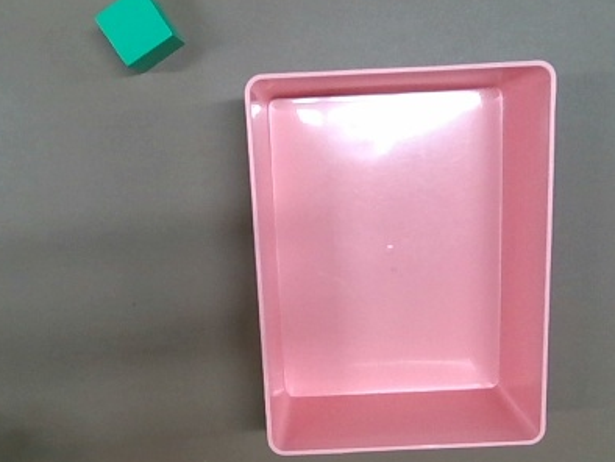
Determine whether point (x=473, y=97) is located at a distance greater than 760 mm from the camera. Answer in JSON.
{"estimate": false}
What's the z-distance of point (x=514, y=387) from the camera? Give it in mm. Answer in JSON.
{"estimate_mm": 572}
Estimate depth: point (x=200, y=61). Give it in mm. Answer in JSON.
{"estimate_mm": 567}
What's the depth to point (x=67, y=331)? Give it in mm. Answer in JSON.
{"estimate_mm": 609}
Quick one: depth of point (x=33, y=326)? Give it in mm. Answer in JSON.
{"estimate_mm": 609}
